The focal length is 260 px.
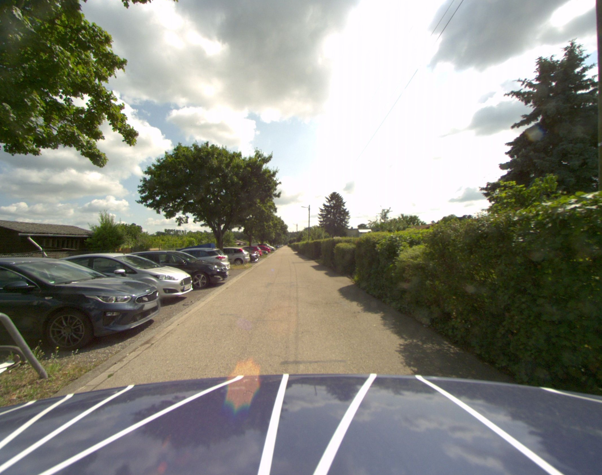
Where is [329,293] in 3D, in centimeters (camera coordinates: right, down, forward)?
(88, 181, 835)

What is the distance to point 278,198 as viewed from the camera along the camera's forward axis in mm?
16014

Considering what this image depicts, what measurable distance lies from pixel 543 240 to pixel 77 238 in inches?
699

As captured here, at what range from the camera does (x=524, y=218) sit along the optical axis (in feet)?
13.3

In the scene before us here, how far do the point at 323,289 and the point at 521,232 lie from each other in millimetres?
6600

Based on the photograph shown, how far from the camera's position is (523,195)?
411 centimetres

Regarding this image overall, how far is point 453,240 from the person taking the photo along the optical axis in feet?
12.7

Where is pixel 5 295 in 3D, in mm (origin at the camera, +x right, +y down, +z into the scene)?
(-4304, 845, 3485)

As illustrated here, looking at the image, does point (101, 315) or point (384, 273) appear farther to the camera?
point (384, 273)

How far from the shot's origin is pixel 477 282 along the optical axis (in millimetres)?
3455

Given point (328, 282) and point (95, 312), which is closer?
point (95, 312)

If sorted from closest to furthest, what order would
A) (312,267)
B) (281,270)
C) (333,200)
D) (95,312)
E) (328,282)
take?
1. (95,312)
2. (328,282)
3. (281,270)
4. (312,267)
5. (333,200)

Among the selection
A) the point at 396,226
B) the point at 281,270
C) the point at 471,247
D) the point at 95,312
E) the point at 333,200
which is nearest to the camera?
the point at 471,247

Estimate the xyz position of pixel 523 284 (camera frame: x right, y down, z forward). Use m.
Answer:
(2.21, 0.48, 2.71)

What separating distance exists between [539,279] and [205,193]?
49.4ft

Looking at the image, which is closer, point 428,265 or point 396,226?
point 428,265

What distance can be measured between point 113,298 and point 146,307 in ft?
1.94

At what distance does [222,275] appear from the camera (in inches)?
378

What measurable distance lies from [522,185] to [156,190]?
75.3ft

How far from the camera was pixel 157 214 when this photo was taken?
15.2 m

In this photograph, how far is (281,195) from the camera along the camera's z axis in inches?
631

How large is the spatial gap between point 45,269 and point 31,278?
2.13 ft

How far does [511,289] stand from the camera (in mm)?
2762
